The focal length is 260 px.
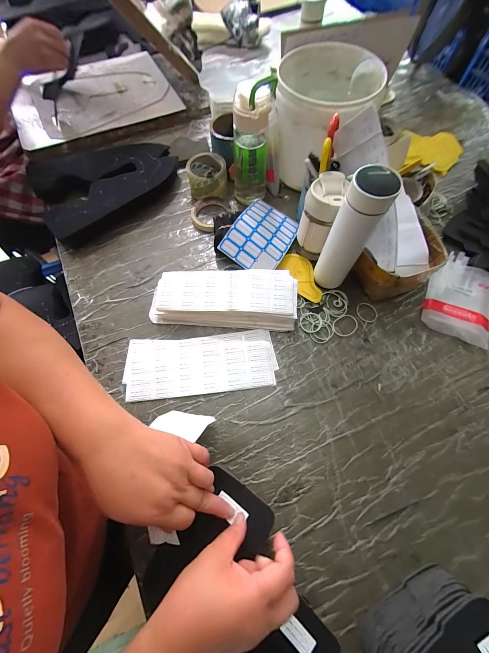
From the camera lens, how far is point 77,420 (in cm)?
24.6

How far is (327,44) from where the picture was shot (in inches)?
20.66

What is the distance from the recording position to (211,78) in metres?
0.585

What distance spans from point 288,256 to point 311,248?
2.07 inches

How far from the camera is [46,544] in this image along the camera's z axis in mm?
196

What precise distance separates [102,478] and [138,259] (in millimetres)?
450

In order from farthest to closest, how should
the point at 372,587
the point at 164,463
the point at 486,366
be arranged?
the point at 486,366, the point at 372,587, the point at 164,463

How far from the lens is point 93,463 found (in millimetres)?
237

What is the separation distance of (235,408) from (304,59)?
71.6 cm

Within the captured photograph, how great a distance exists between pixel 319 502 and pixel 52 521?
13.55 inches

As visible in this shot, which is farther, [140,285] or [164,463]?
[140,285]

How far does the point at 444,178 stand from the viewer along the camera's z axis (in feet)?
2.078

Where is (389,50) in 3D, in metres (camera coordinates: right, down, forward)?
(0.336, -0.640, 0.595)

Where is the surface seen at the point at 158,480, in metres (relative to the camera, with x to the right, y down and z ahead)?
(-0.083, 0.149, 0.248)

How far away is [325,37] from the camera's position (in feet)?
1.752

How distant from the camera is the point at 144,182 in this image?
0.586 metres

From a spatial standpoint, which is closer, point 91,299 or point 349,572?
point 349,572

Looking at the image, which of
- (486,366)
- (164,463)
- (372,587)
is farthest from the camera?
(486,366)

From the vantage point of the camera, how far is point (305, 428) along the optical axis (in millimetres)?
432

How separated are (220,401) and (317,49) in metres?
0.733

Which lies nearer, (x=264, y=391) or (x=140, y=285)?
(x=264, y=391)

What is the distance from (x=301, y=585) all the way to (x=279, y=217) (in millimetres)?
642

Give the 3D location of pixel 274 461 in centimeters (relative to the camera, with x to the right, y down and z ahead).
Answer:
(4.8, 21.9, 41.3)
